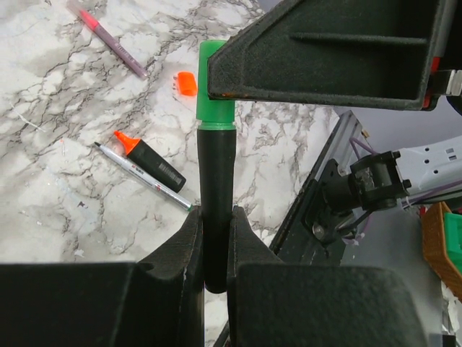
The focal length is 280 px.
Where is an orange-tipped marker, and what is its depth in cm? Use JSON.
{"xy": [138, 152], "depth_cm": 31.9}
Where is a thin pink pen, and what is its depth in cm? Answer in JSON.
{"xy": [92, 23], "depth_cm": 34.5}
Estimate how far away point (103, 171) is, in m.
0.303
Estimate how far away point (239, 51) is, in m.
0.100
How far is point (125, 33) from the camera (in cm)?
38.2
